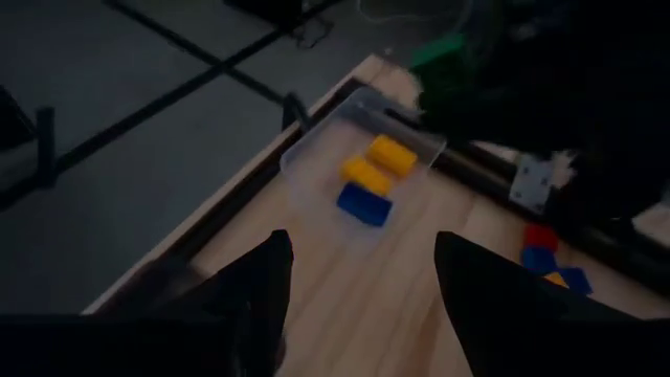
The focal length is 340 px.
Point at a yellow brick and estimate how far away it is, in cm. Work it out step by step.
Position in the image: (387, 152)
Edge pixels: (372, 143), (412, 167)
Span in the image = √((412 - 372)² + (167 - 143)²) = 47 px
Real span ≈ 6.4 cm
Depth = focal length · real span / span in the image = 340 · 6.4 / 47 = 46.3 cm
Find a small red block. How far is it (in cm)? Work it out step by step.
Position in the image: (540, 236)
Edge pixels: (524, 234), (557, 240)
Span in the image = √((557 - 524)² + (240 - 234)²) = 34 px
Real span ≈ 4.2 cm
Depth = focal length · real span / span in the image = 340 · 4.2 / 34 = 42.0 cm
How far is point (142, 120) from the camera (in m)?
1.552
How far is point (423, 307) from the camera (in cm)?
38.1
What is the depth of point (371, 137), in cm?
52.1
